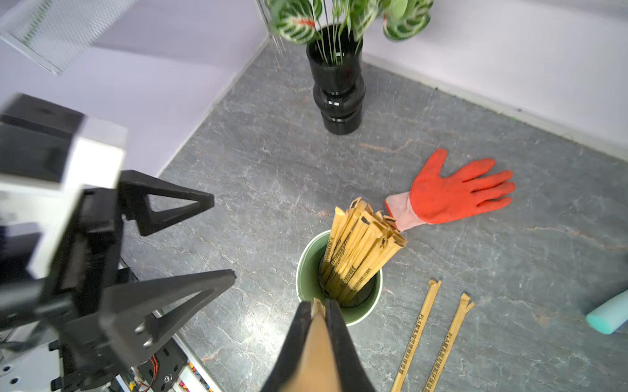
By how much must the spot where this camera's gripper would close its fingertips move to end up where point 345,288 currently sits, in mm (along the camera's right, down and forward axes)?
(41, 74, 206)

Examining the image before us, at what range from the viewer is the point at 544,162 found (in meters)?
0.405

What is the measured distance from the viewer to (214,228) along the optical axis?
48.9 cm

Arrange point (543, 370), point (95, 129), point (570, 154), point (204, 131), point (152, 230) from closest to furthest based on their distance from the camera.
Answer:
point (95, 129)
point (152, 230)
point (543, 370)
point (570, 154)
point (204, 131)

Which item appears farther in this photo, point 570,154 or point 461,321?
point 570,154

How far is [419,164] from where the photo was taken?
44.9cm

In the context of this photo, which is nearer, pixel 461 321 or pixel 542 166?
pixel 461 321

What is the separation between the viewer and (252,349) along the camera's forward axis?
39.9 centimetres

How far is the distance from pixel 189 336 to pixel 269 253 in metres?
0.210

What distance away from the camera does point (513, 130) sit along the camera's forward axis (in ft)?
1.423

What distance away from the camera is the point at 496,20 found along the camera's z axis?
0.354 meters

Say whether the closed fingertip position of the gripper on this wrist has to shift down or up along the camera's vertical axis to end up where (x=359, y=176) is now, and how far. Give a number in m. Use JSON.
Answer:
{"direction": "up", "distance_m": 0.078}

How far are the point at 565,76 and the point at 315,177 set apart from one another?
1.468 ft

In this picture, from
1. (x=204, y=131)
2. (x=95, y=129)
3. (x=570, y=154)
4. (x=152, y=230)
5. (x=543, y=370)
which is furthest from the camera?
(x=204, y=131)

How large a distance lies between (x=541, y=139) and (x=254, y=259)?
599mm

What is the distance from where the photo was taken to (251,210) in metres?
0.485

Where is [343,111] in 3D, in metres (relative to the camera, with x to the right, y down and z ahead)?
(0.054, -0.141, 0.420)

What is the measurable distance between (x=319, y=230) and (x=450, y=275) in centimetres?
24.1

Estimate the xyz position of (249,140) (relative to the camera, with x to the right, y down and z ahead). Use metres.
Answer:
(-0.164, -0.116, 0.546)

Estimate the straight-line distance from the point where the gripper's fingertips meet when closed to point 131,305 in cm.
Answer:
11.3

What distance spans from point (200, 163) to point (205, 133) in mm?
82

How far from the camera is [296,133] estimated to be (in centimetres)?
52.8

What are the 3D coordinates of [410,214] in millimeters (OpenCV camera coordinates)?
(179, 41, 415)

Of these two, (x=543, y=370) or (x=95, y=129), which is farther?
(x=543, y=370)

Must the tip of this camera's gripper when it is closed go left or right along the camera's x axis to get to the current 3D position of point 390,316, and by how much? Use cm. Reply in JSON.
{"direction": "right", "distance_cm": 12.7}

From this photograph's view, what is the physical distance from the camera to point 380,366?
0.357m

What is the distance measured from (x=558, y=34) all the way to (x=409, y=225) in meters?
0.342
